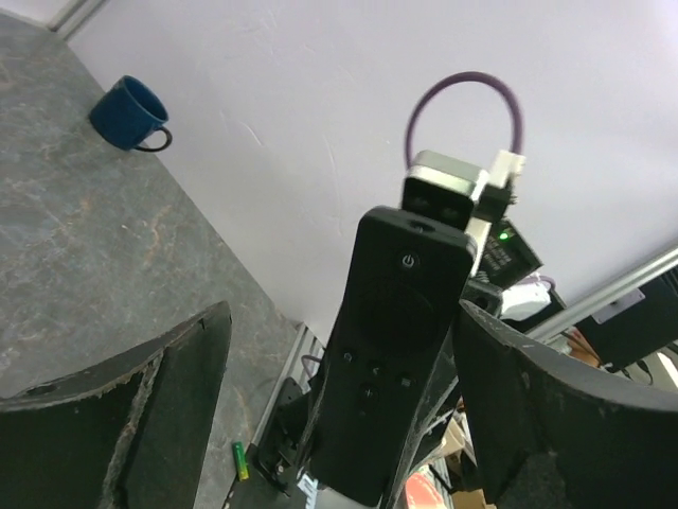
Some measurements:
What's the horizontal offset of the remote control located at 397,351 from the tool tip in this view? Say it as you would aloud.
Right two centimetres
